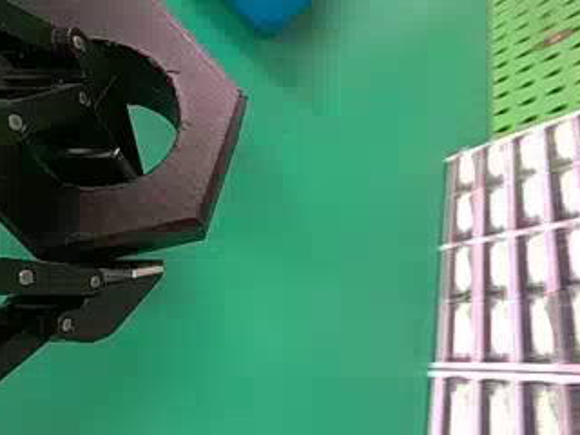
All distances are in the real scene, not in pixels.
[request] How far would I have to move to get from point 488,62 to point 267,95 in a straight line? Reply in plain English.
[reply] Just about 0.734m.
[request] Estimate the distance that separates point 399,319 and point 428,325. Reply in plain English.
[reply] About 0.062m apart.
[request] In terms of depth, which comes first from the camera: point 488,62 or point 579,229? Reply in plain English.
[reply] Point 579,229, I think.
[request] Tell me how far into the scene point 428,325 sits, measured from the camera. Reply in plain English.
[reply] About 0.466m.
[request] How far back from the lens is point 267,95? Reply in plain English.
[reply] About 0.369m from the camera.
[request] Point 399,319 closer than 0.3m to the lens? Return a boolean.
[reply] false
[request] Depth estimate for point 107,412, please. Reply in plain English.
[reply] Its depth is about 0.227m.
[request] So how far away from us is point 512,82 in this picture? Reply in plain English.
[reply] Roughly 0.794m.
